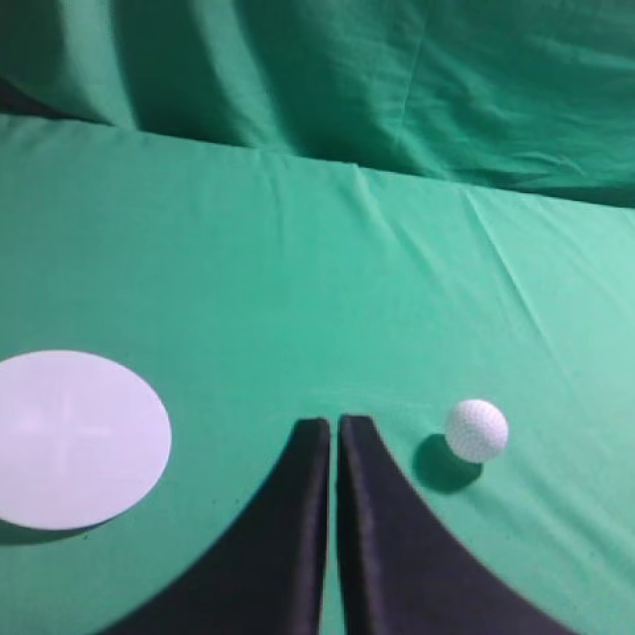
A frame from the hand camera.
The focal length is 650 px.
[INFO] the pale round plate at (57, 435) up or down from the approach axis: down
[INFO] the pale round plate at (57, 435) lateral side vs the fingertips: left
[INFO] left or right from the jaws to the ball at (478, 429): right
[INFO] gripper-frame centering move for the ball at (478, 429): 9.2 cm to the right, 15.6 cm down
